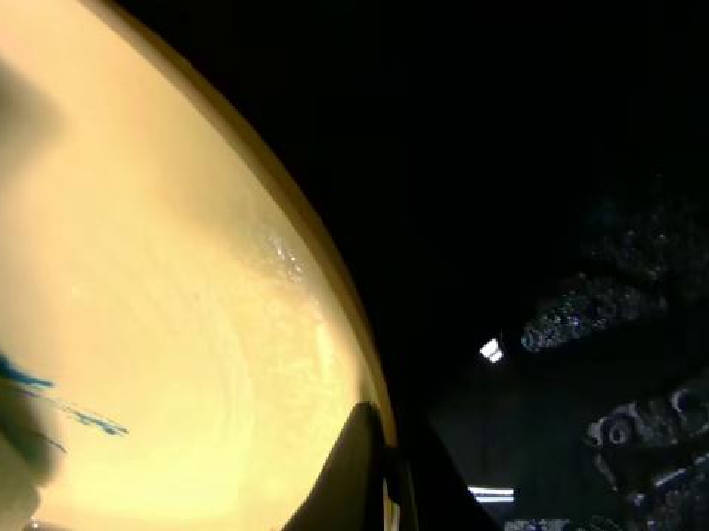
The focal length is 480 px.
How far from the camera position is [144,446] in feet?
0.417

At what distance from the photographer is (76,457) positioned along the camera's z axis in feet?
0.444

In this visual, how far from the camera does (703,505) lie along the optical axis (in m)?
0.092

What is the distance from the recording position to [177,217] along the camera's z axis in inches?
3.65

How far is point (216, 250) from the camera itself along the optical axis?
0.306 ft

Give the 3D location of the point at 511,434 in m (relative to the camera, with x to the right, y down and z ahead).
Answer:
(0.032, 0.034, 0.096)

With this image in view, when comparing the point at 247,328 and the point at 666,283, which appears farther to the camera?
the point at 247,328

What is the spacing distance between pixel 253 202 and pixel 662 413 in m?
0.084

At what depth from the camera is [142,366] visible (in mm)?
112

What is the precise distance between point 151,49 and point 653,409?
0.107 metres

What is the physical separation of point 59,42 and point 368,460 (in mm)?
84

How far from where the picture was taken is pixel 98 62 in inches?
3.22

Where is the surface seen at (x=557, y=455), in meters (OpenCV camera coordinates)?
(0.041, 0.039, 0.095)

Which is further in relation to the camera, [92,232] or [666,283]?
[92,232]

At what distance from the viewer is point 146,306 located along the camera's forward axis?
103 millimetres

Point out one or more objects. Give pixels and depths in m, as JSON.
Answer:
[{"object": "black tray", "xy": [675, 384], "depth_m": 0.082}]

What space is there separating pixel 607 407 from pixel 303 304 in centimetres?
6.0
